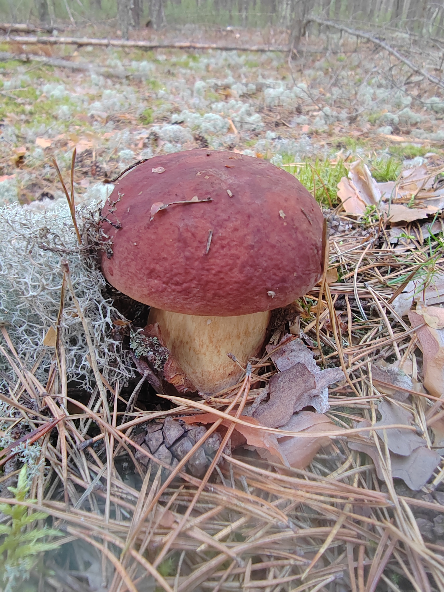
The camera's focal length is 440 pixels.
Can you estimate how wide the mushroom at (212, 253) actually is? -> 0.100 m
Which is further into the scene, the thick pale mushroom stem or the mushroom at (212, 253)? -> The thick pale mushroom stem
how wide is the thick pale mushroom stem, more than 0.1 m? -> No
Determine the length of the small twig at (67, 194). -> 0.042 m
